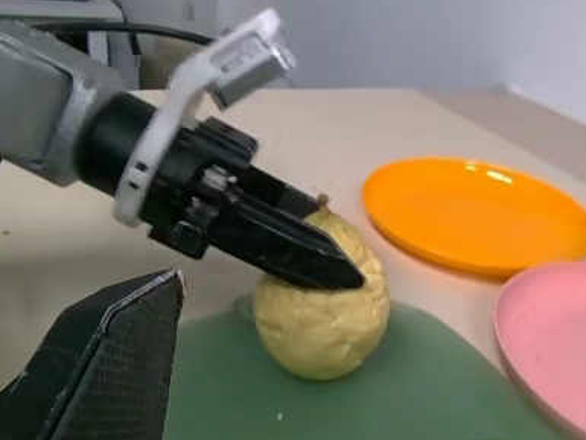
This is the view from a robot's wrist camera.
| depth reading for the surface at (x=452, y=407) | 12.0 in |
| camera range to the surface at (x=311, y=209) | 12.6 in |
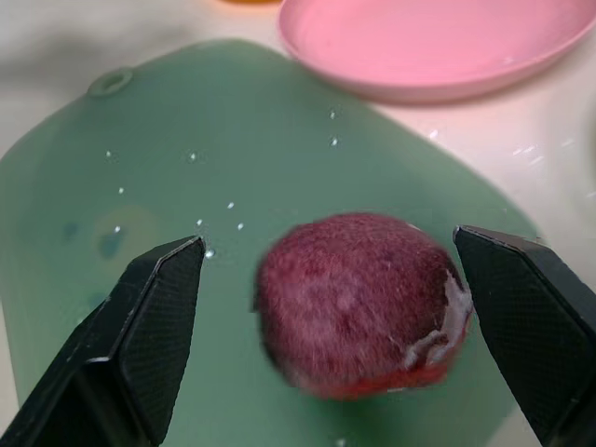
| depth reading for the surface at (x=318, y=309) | 3.5 in |
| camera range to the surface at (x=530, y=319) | 2.7 in |
